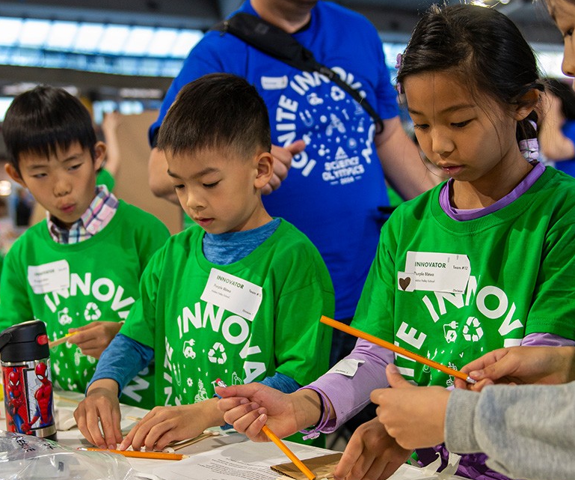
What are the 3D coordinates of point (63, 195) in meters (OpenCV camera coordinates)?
(-0.57, -0.11, 2.02)

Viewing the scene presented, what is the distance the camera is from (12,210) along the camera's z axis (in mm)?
14360

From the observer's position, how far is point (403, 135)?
2272mm

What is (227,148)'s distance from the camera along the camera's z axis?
1637 mm

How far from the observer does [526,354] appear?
3.69ft

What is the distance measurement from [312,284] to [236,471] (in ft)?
1.54

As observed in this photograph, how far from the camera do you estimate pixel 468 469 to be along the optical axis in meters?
1.31

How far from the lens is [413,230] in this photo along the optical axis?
1508 millimetres

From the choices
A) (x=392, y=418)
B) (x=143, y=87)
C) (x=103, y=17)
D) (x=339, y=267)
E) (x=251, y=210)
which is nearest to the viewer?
(x=392, y=418)

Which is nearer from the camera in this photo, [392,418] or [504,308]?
[392,418]

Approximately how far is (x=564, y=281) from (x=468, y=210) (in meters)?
0.23

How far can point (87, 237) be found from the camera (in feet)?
6.81

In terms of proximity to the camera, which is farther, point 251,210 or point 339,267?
point 339,267

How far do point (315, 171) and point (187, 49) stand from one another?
1933 centimetres

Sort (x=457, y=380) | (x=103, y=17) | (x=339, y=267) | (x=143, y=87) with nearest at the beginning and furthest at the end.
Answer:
(x=457, y=380) → (x=339, y=267) → (x=143, y=87) → (x=103, y=17)

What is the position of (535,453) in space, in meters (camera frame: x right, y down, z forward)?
(0.27, 0.23, 0.84)

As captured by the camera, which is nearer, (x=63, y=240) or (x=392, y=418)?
(x=392, y=418)

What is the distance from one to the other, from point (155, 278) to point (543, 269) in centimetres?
88

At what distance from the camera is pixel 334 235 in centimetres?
205

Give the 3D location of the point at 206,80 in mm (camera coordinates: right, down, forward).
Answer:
(-176, -346, 1739)

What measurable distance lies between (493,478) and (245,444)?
452 mm

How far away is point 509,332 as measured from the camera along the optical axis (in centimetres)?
133

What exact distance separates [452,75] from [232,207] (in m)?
0.54
